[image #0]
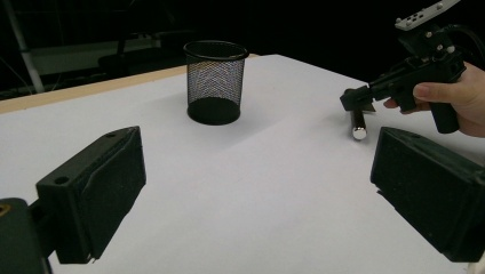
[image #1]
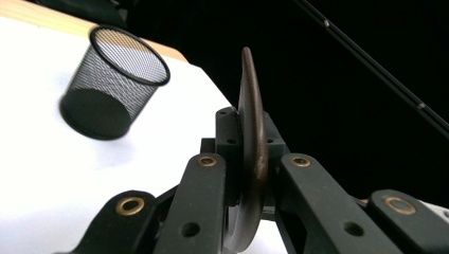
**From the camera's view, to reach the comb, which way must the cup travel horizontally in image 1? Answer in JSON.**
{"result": "right"}

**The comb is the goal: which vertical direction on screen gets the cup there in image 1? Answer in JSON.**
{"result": "down"}

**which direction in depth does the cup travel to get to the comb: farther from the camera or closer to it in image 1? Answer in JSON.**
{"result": "closer"}

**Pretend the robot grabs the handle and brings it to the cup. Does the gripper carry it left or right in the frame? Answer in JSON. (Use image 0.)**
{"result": "left"}

